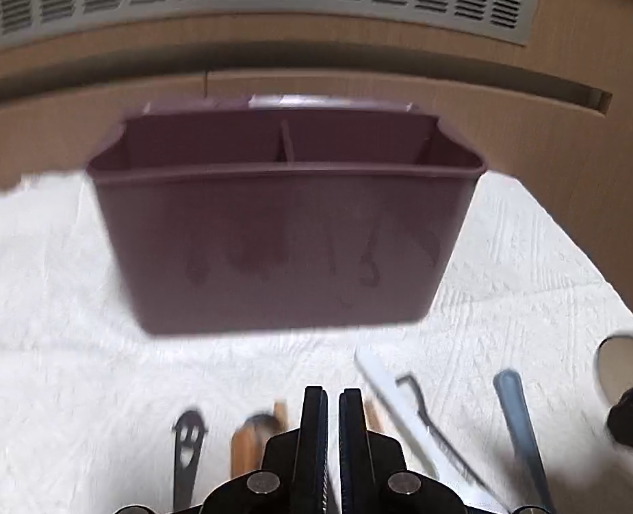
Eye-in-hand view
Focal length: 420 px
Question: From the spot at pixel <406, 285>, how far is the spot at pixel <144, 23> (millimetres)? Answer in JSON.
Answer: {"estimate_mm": 268}

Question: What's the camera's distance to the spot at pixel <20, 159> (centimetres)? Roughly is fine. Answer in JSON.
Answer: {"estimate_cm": 30}

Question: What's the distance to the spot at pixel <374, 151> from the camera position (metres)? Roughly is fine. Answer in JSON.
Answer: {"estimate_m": 0.25}

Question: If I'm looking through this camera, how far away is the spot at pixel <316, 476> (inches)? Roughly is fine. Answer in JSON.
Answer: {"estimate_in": 3}

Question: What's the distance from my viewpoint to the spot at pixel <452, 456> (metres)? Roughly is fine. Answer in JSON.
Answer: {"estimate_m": 0.18}

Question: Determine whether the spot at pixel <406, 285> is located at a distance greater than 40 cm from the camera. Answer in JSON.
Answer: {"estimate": false}

